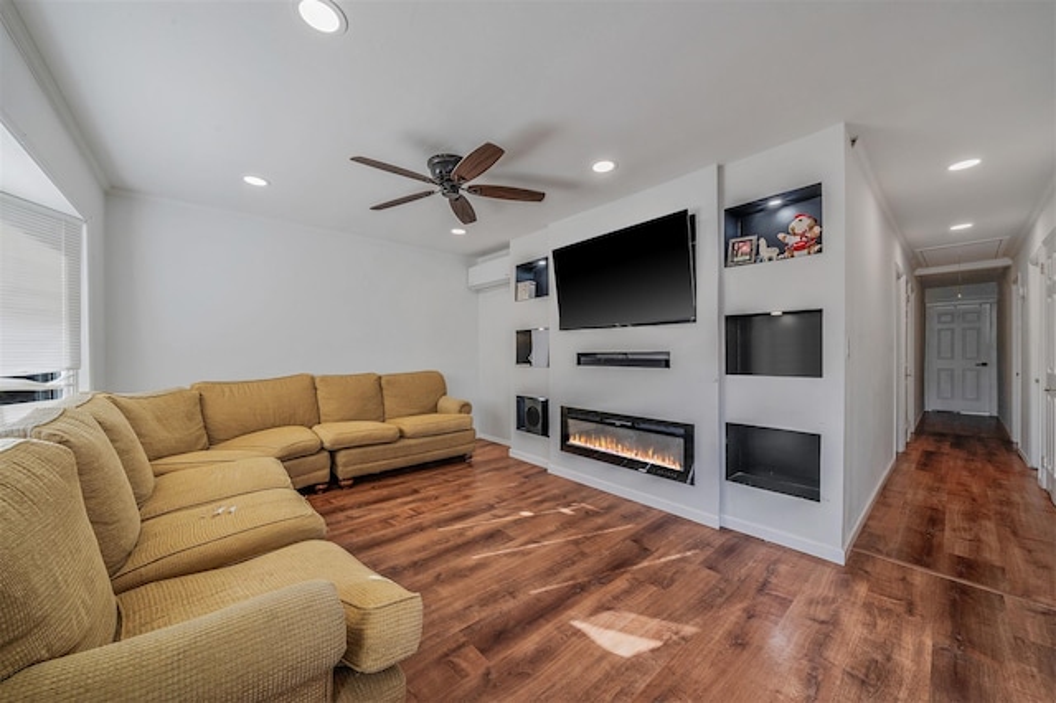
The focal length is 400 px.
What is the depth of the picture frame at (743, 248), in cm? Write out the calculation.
Endpoints: (726, 250), (757, 250)
Actual size ≈ 20.3 cm
Size in pixels = 757 - 726 = 31 px
Depth = focal length · actual size / size in pixels = 400 · 20.3 / 31 = 261.9 cm
